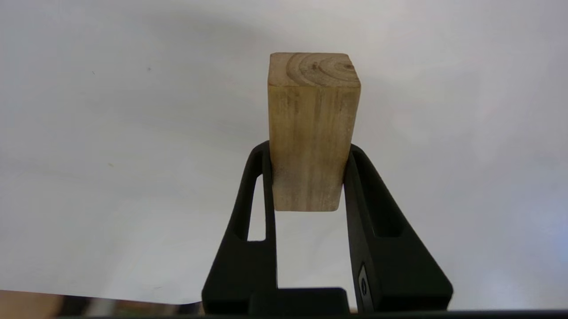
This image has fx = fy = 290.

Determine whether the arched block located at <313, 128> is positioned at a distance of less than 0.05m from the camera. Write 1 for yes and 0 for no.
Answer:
0
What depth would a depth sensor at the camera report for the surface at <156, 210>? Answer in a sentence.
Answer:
The distance between the camera and the surface at <156, 210> comes out to 0.242m.
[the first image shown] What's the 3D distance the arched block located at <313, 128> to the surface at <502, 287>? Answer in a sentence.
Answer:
The arched block located at <313, 128> and the surface at <502, 287> are 0.465m apart.
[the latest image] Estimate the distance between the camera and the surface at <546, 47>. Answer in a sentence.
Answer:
The estimated depth of the surface at <546, 47> from the camera is 0.214m.
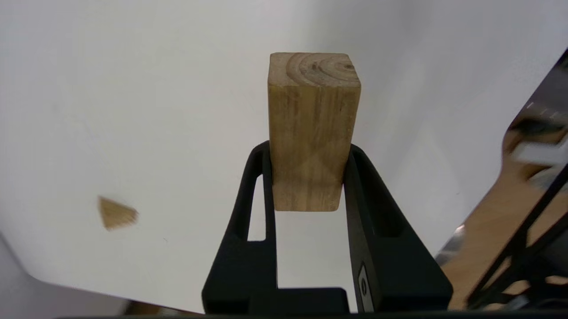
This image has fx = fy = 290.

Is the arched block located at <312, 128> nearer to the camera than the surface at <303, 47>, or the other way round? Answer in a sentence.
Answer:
Of the surface at <303, 47> and the arched block located at <312, 128>, the lower depth value goes to the arched block located at <312, 128>.
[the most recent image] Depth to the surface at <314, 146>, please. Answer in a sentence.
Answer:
Measured from the camera, the surface at <314, 146> is 0.101m away.
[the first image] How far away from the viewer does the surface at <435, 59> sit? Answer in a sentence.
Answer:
The surface at <435, 59> appears at a camera distance of 0.207m.
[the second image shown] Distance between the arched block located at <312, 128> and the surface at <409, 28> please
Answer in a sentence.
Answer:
The Euclidean distance from the arched block located at <312, 128> to the surface at <409, 28> measures 0.163m.
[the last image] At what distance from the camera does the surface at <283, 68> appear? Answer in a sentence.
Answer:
The photo places the surface at <283, 68> at a depth of 0.095m.
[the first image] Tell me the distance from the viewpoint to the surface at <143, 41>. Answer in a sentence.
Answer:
Looking through the camera, the surface at <143, 41> is about 0.174m away.
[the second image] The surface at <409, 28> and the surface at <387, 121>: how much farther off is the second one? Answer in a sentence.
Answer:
The offset in depth of the surface at <387, 121> relative to the surface at <409, 28> is 0.044m.
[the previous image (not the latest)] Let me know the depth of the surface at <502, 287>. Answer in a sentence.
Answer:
The range from the camera to the surface at <502, 287> is 0.402m.
